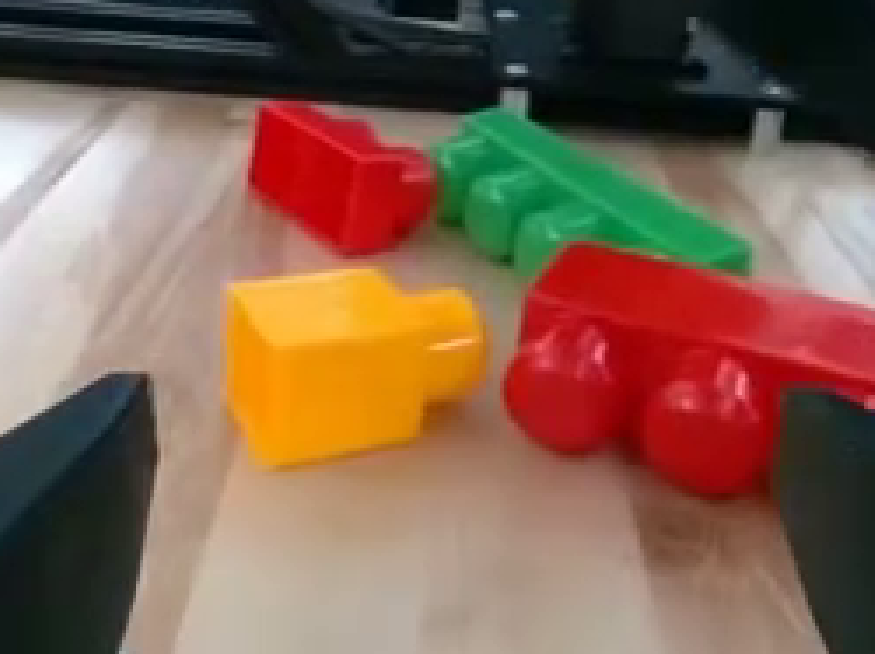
If the green brick near (589,201) stays put, which way does the red brick near (740,358) go to reach it, right or left?
left
Is the yellow brick near (344,358) small enough across to fit between gripper fingers set to 0.09 meters? Reply YES or NO.
YES.
To get to the red brick near (740,358), must the yellow brick near (344,358) move right or left in the picture?
right
Looking at the frame, which way is the green brick near (589,201) from the red brick near (740,358), up or down?
up
Judging by the image, which way, down or up, should the green brick near (589,201) go to reach the yellow brick near (344,358)?
down
